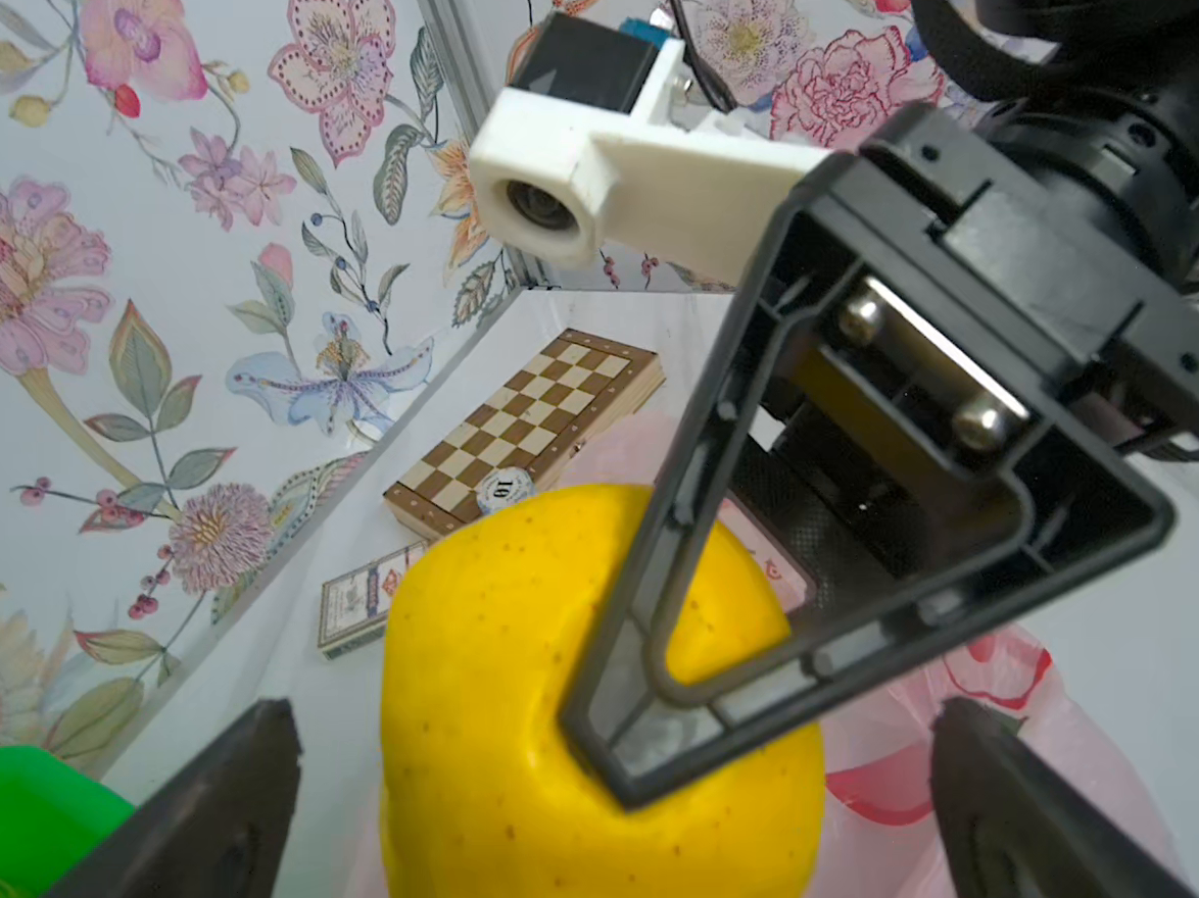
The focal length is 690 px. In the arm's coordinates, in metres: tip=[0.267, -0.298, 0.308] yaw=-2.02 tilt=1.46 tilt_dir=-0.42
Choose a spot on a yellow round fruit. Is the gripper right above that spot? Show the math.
Yellow round fruit: pixel (555, 796)
Going straight down, the gripper lands at: (609, 748)
Gap right in the picture ~ -0.007 m
Gap up in the picture ~ -0.007 m
Picture right, in the arm's axes = (cos(yaw), sin(yaw)) = (cos(-2.02), sin(-2.02)) = (-0.434, -0.901)
Picture up, in the arm's axes = (-sin(yaw), cos(yaw)) = (0.901, -0.434)
Move = gap right * picture right + gap up * picture up = -0.007 * (-0.434, -0.901) + (-0.007) * (0.901, -0.434) = (-0.003, 0.009) m
Goal = tip + move = (0.267, -0.298) + (-0.003, 0.009) = (0.264, -0.289) m
Distance to move = sqrt((-0.003)**2 + 0.009**2) = 0.009 m
Lined up (within 0.02 m)? 0.009 < 0.02, so yes
